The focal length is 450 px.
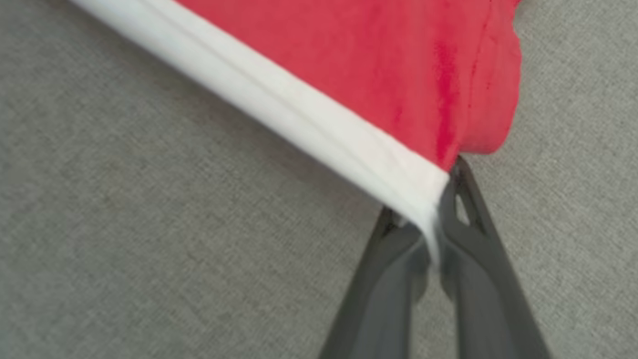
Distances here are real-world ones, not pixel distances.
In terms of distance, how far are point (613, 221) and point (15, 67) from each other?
223 millimetres

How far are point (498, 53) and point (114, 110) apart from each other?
0.133m

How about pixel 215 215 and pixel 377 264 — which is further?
pixel 215 215

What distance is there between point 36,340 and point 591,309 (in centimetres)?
18.1

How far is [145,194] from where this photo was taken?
0.159 m

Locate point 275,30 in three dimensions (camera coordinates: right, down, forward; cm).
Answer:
(-1.4, -5.0, 15.1)

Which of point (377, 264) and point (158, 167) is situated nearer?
point (377, 264)

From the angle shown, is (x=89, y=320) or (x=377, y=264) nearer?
(x=377, y=264)

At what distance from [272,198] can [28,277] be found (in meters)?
0.075

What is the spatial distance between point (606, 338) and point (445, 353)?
6.1cm

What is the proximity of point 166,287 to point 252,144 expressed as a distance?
0.169ft

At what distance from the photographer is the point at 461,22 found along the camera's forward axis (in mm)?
148

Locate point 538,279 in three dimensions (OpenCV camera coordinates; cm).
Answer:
(7.9, 3.7, 15.4)

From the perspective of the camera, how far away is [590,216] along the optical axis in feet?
0.525

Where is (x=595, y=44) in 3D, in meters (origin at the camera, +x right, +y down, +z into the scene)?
(0.124, -0.061, 0.178)

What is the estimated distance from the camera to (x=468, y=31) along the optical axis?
5.81 inches

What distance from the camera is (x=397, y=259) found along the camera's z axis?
0.245 ft

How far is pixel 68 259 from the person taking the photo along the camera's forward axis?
15.6 cm

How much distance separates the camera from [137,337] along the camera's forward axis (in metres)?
0.153

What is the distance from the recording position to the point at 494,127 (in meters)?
0.145

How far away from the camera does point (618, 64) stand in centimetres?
17.6
